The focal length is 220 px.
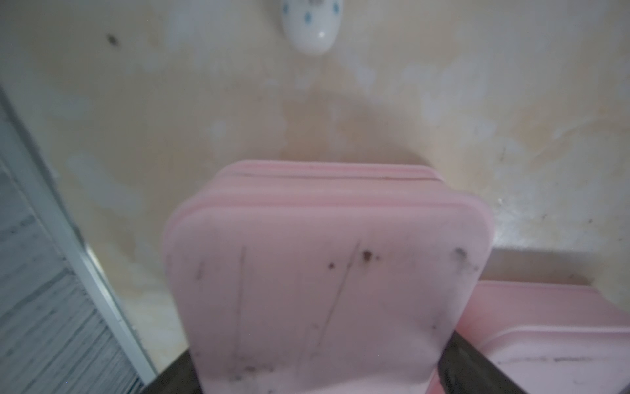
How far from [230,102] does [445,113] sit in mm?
71

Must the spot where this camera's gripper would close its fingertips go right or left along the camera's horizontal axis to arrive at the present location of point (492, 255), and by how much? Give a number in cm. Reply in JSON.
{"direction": "right", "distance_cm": 7.8}

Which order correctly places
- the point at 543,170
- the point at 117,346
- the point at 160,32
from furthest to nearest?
the point at 117,346
the point at 543,170
the point at 160,32

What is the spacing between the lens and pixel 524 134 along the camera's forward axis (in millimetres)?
79

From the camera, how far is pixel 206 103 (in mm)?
71

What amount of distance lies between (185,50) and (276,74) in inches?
1.05

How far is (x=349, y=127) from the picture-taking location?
0.075 meters

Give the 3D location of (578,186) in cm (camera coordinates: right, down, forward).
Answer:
(10.3, -0.8, 8.9)

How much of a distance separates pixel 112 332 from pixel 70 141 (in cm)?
16.9

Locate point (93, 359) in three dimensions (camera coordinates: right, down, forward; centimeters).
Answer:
(-16.6, 10.2, 15.9)

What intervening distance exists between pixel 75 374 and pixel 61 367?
0.013m

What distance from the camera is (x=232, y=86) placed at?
0.226 feet

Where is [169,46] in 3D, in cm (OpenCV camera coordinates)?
(-4.5, -4.4, 6.4)

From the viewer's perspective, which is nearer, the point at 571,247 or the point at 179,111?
the point at 179,111

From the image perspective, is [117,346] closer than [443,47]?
No

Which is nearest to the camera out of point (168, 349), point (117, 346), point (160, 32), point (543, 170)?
point (160, 32)

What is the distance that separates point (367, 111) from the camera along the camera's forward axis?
0.074 meters

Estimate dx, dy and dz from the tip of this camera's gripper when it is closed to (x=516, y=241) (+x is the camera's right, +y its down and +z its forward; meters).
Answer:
(0.087, -0.037, 0.004)

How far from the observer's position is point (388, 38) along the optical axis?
0.214 ft

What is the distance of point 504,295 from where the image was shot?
0.312 feet

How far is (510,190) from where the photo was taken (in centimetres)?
8.8

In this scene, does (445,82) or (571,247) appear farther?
(571,247)

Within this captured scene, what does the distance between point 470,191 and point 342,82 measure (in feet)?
0.208

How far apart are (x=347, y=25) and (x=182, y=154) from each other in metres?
0.066

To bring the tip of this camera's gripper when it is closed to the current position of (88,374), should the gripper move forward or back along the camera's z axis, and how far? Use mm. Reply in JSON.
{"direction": "forward", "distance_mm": 60}

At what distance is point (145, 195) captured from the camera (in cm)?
8.2

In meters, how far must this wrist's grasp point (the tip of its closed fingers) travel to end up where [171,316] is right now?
0.074
